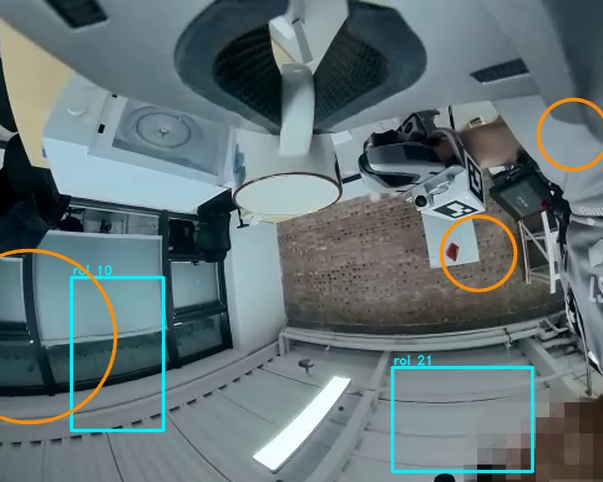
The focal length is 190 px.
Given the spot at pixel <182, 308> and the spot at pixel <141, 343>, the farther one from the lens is the spot at pixel <182, 308>.
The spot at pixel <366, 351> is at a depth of 9.4 feet.
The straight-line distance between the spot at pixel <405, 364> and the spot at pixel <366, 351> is 2.3 feet.
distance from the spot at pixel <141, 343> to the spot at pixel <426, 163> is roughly 10.4 feet
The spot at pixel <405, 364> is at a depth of 7.5 feet.
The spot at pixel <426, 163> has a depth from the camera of 0.6 feet.
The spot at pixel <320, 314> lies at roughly 10.8 feet from the camera.
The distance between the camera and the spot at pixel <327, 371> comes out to 8.2 feet.
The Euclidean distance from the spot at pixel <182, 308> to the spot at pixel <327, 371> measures 7.6 feet.
